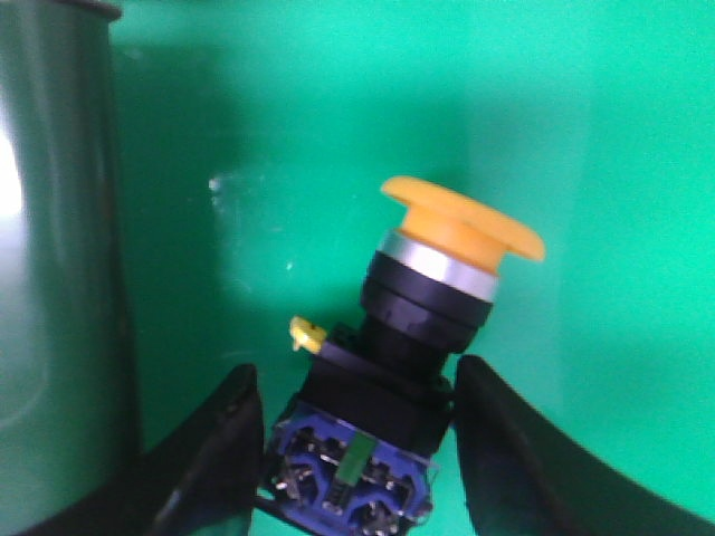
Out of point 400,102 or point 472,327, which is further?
point 400,102

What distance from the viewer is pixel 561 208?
161mm

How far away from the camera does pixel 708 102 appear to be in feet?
0.53

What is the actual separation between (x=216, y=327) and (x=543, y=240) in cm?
9.7

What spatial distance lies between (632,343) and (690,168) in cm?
5.5

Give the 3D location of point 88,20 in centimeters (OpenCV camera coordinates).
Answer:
(-4.1, -3.7, 8.7)

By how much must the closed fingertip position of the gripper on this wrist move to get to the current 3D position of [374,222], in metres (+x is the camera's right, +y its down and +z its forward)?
(0.003, -0.041, 0.036)

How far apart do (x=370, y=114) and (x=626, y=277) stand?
9.1cm

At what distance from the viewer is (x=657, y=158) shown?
0.533 ft

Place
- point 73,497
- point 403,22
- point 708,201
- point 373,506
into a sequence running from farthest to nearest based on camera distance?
1. point 708,201
2. point 403,22
3. point 373,506
4. point 73,497

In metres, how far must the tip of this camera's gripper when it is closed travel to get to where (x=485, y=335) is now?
0.06

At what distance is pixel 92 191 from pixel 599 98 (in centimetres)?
13.5

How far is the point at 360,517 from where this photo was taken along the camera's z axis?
0.11 m

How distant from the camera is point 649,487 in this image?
0.586 ft

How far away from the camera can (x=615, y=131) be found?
0.523ft

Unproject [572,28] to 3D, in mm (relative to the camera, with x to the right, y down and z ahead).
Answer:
(60, -62, 153)

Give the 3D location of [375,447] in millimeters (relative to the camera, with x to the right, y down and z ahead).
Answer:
(4, 38, 108)

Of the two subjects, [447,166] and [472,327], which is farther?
[447,166]

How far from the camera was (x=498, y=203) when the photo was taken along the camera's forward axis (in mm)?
158

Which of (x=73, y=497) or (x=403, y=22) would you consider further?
(x=403, y=22)

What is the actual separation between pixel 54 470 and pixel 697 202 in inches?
6.96

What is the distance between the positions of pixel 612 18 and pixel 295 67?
8.9 cm

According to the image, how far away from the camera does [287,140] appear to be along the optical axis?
0.15 m

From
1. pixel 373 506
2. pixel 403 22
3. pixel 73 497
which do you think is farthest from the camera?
pixel 403 22

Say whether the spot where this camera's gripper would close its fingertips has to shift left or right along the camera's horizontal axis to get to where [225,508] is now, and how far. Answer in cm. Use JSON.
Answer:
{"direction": "left", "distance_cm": 1.8}

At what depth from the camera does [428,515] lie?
0.11m

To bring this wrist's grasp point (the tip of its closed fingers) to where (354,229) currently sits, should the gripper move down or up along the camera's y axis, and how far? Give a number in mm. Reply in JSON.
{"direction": "up", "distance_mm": 39}
